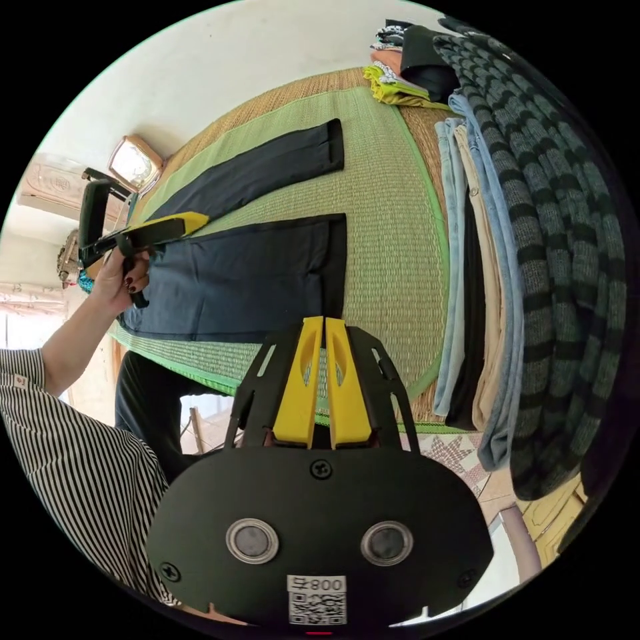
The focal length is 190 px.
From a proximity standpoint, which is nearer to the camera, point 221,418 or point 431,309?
point 431,309

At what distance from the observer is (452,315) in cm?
14.1

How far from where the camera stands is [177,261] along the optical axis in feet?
0.971

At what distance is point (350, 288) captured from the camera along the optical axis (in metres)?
0.183

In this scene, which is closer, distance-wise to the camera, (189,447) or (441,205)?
(441,205)

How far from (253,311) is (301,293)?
0.223ft

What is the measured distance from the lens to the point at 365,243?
181mm

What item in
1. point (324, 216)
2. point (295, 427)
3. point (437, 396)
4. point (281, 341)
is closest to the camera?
point (295, 427)

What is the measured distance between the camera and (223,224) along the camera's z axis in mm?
267

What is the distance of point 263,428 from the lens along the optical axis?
0.197 feet

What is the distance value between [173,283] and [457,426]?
46.2 cm

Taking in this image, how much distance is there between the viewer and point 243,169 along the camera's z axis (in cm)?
26.7

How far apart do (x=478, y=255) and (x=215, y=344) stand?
0.319m

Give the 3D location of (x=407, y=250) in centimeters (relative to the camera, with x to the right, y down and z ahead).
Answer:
(9.0, -7.6, 16.5)

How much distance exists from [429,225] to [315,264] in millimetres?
131

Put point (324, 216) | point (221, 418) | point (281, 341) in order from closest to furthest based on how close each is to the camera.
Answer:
point (281, 341) → point (324, 216) → point (221, 418)

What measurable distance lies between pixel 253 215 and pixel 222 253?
7.4 cm

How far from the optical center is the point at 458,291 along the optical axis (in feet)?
0.438

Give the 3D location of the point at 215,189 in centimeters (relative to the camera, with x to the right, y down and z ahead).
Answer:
(-21.1, -28.4, 29.1)

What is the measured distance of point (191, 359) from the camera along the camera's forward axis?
0.851 feet

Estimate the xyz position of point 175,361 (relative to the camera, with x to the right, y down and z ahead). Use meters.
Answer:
(-0.256, 0.064, 0.277)

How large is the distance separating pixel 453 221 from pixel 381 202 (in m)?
0.081

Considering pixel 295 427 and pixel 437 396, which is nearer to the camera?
pixel 295 427
